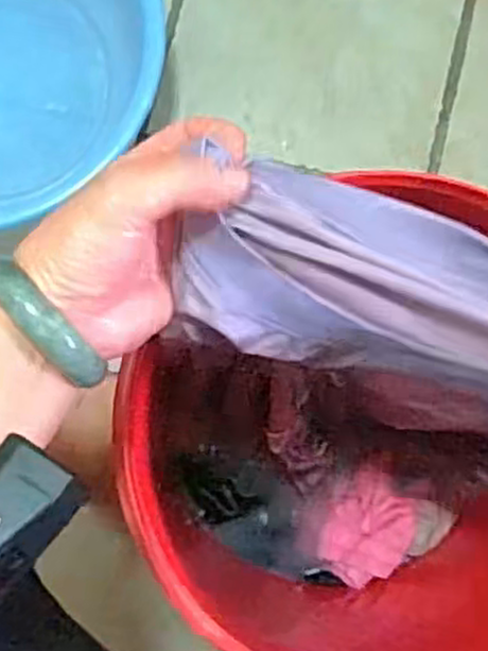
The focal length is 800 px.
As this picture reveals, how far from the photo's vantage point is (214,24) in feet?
2.802

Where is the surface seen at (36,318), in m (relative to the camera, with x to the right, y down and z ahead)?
(-0.080, -0.003, 0.301)

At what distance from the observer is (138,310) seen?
34.2cm

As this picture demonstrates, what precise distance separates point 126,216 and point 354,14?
645 mm

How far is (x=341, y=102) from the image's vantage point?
0.854m

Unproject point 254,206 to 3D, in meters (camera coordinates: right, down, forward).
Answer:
(0.003, -0.050, 0.339)

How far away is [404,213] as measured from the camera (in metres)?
0.358

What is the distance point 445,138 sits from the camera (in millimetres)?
847

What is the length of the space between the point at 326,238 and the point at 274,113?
1.730 ft

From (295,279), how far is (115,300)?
3.22 inches

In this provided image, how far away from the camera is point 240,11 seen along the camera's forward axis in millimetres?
860

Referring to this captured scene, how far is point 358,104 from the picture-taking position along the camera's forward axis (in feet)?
2.805

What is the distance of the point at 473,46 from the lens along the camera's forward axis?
0.856m

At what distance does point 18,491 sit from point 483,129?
707mm

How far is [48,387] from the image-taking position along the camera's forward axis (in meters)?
0.323

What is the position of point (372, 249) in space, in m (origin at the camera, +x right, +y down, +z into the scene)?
(0.055, -0.034, 0.359)

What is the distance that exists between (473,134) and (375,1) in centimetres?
17.8

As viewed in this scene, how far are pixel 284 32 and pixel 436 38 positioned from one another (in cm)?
15.7
